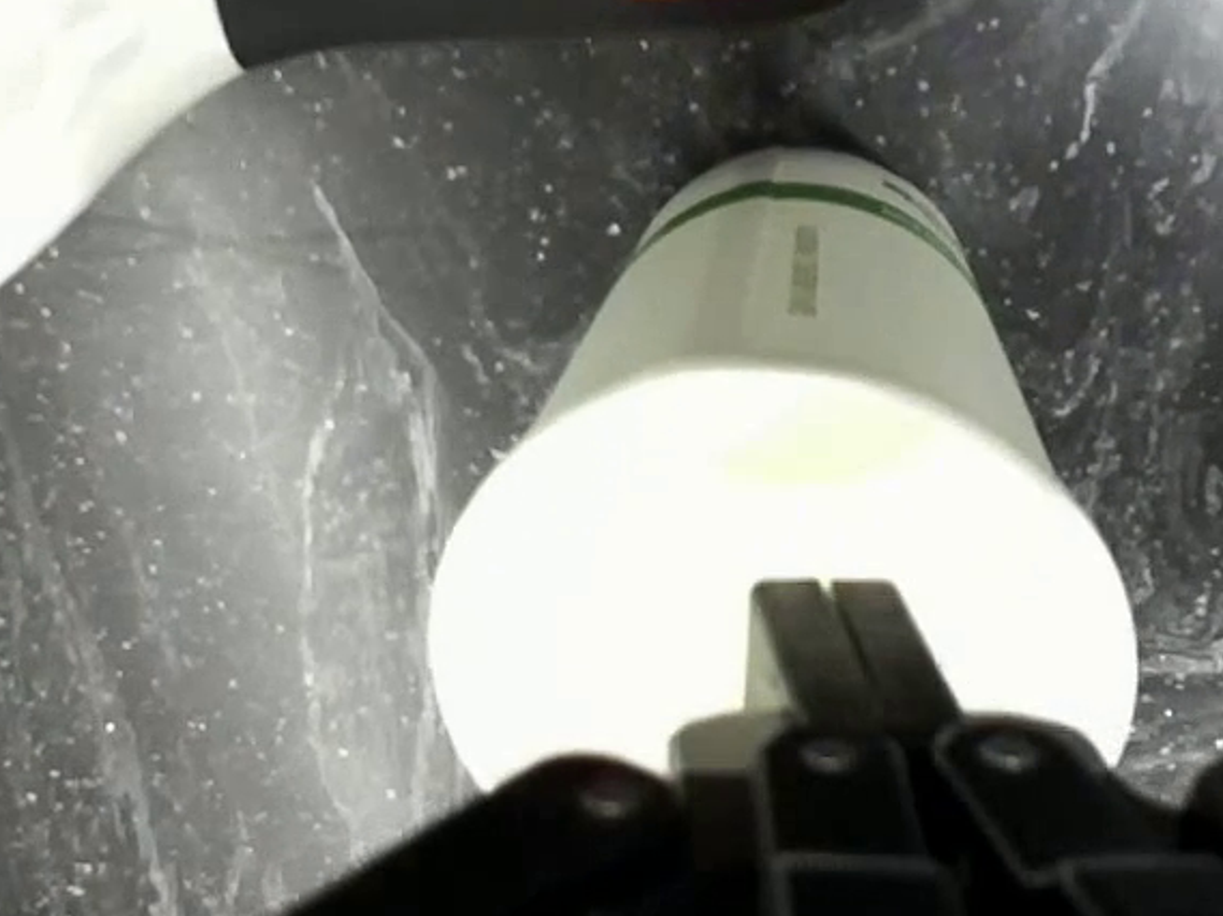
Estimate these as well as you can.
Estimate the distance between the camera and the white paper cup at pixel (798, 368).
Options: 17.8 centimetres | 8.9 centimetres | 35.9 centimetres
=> 17.8 centimetres
